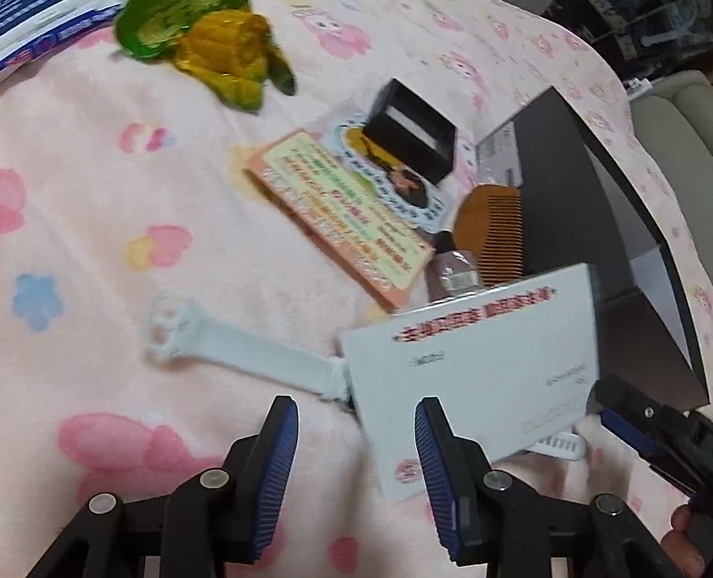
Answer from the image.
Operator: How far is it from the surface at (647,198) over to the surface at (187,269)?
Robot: That's roughly 0.878 meters.
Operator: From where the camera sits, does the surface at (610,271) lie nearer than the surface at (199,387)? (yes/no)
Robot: no
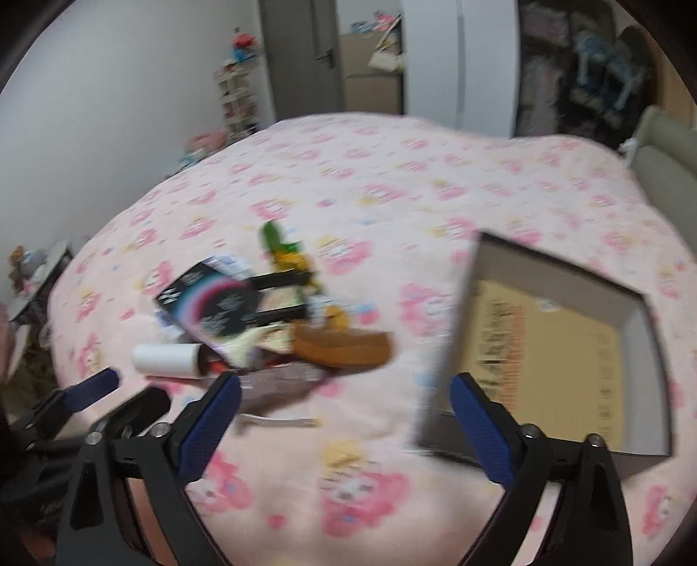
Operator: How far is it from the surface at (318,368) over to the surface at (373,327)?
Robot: That's roughly 0.085 meters.
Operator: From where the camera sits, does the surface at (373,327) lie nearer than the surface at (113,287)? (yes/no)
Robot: yes
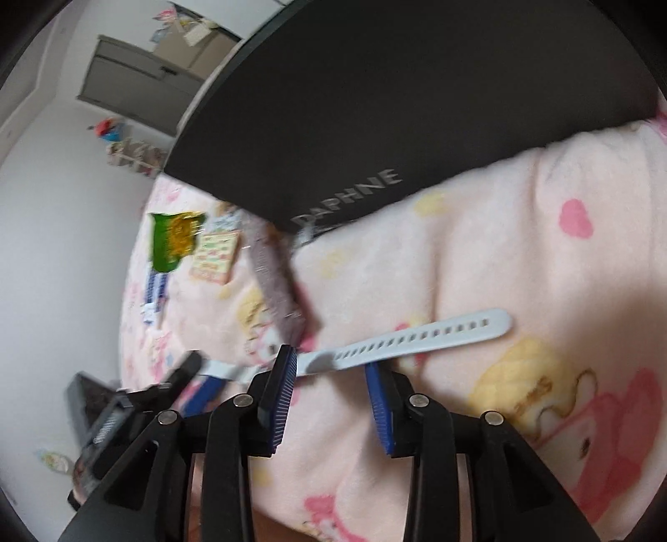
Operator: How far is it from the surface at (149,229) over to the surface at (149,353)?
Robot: That's roughly 0.466 meters.
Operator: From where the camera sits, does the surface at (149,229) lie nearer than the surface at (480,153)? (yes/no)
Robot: no
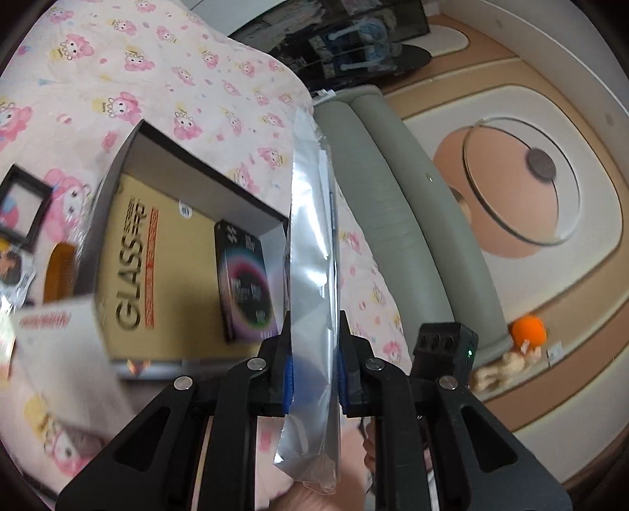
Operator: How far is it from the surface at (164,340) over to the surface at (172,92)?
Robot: That's roughly 0.469 meters.
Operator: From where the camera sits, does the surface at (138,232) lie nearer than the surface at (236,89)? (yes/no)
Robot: yes
